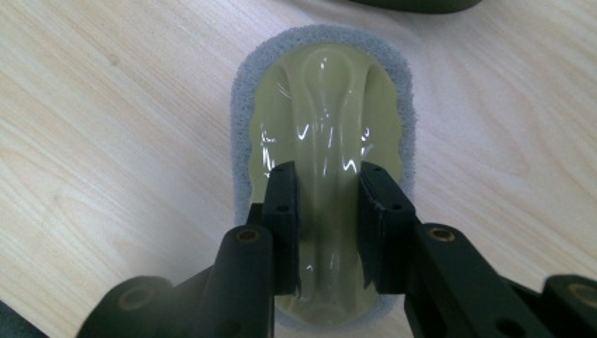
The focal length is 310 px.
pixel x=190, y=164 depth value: 16.3 centimeters
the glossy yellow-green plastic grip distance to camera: 9.4 centimeters
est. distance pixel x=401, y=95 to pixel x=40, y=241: 21.2 centimeters
